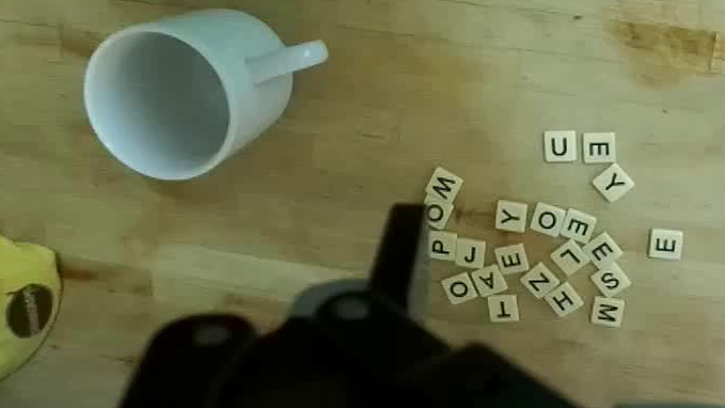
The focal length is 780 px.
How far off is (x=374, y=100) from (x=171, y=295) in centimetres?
21.3

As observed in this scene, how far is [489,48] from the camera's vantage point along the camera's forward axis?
1.473ft

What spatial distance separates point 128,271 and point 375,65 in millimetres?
241

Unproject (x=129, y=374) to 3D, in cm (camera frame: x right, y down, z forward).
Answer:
(-16.8, 12.4, 62.2)

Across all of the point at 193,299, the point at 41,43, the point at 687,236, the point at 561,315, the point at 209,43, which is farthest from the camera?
the point at 193,299

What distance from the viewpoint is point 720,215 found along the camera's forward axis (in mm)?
441

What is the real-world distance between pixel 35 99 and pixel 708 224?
1.449 ft

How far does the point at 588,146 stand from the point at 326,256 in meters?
0.190

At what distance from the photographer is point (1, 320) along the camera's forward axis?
57.8 centimetres

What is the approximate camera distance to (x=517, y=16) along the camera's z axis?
43.7cm

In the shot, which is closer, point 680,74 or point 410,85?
point 680,74

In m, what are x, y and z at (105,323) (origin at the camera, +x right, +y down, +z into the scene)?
(-0.182, 0.085, 0.611)

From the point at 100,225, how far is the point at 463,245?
256 millimetres

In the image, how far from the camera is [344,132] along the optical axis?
0.498 metres

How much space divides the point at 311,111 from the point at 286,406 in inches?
15.47

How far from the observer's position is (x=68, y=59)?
53.8cm

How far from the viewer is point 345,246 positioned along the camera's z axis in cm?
52.7

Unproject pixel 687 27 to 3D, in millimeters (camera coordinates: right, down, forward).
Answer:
(179, -98, 409)

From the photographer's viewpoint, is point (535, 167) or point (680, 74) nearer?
point (680, 74)

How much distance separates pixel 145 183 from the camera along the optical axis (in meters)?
0.556

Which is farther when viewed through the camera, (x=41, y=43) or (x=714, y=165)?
(x=41, y=43)

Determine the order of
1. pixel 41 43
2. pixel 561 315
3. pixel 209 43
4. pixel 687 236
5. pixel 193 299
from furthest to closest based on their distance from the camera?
pixel 193 299, pixel 41 43, pixel 561 315, pixel 687 236, pixel 209 43

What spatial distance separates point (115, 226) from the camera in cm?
57.6
